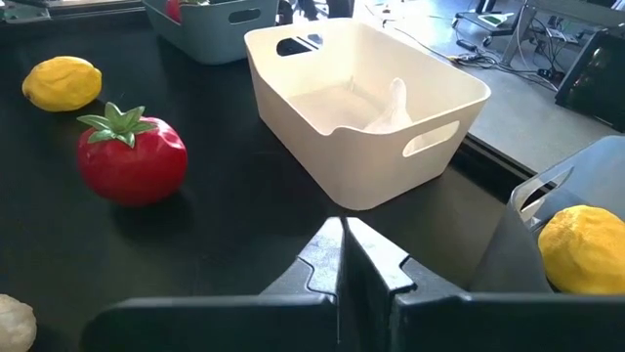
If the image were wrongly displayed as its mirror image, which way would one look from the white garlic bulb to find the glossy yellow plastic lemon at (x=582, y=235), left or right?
left
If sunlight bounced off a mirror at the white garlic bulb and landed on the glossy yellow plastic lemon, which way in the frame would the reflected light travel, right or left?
right
